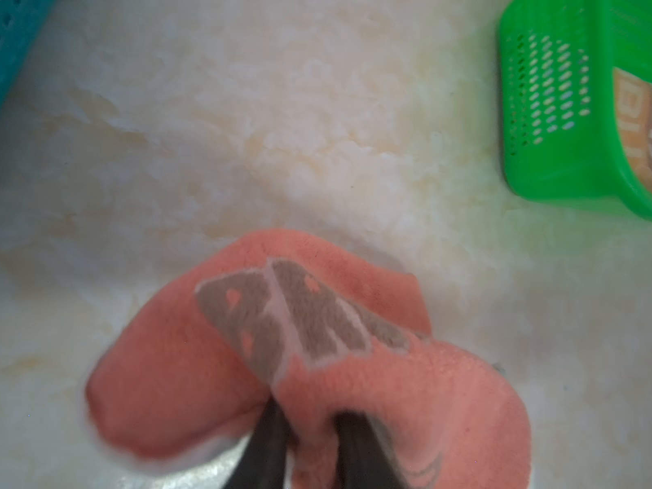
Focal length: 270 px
Input: Figure out whether point (442, 78) or point (68, 146) is nearer the camera.
Output: Point (68, 146) sits closer.
Input: Point (344, 77) — depth?
Output: 22.7 centimetres or so.
Input: Range to point (630, 42)?
Output: Point (630, 42) sits about 35.2 centimetres away.
Input: point (519, 113) vs point (231, 139), which is further away
Output: Point (519, 113) is more distant.
